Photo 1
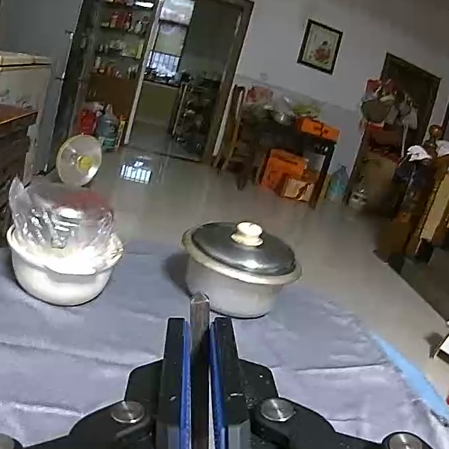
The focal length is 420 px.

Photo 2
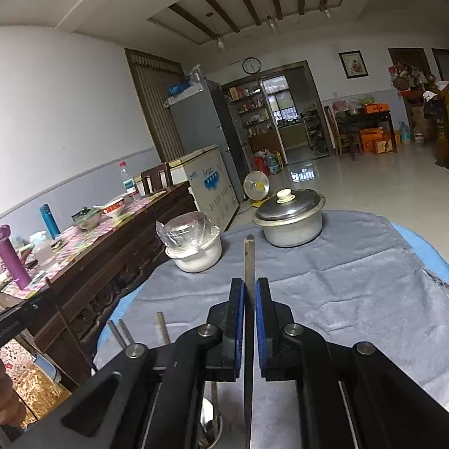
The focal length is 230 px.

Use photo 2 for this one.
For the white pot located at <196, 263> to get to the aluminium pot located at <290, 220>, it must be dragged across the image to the right.
